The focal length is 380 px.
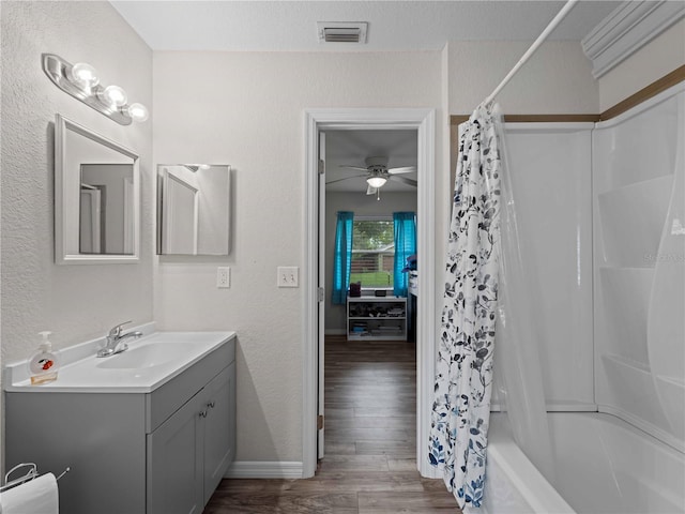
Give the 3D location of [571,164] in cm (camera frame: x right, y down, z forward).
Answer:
(119, -48, 199)

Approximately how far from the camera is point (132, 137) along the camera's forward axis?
6.66 ft

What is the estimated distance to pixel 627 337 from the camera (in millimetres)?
1806

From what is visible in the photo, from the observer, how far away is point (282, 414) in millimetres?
2232

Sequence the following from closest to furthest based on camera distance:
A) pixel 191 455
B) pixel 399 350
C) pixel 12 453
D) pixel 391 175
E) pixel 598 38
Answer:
pixel 12 453 < pixel 191 455 < pixel 598 38 < pixel 391 175 < pixel 399 350

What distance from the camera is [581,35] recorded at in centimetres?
205

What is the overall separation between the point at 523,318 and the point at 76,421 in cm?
172

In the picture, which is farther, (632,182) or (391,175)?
(391,175)

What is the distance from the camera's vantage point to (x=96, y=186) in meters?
1.73

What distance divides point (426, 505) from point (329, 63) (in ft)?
8.11

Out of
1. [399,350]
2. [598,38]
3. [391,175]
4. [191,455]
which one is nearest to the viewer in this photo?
[191,455]

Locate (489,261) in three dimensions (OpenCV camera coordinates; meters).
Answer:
(0.61, 0.02, 1.59)

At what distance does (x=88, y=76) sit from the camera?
1589mm

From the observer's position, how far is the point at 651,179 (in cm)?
159

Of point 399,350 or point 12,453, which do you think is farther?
point 399,350

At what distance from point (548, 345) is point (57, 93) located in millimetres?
2525

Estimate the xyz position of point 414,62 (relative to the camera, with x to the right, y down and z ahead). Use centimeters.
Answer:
(42, -113, 223)

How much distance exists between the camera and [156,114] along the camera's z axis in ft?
7.35

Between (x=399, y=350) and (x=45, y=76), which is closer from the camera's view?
(x=45, y=76)

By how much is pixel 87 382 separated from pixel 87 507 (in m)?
0.41

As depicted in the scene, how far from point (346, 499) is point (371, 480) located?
0.22 meters

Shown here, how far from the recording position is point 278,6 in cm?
187

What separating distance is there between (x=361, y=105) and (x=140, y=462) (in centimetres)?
200
